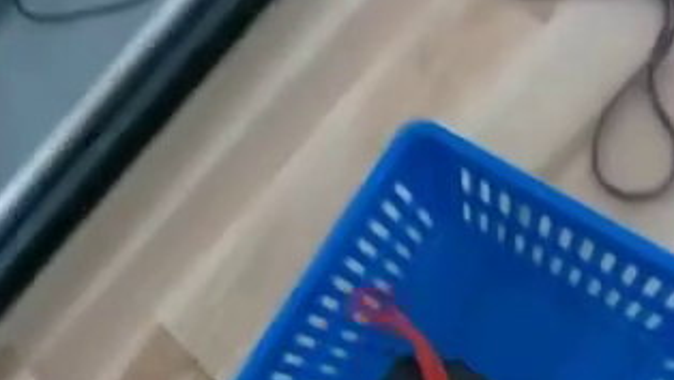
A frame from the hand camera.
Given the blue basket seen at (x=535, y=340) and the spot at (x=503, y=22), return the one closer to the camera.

The blue basket seen at (x=535, y=340)

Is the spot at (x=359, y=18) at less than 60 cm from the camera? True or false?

True

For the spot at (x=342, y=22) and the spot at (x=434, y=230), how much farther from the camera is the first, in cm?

4.6 cm

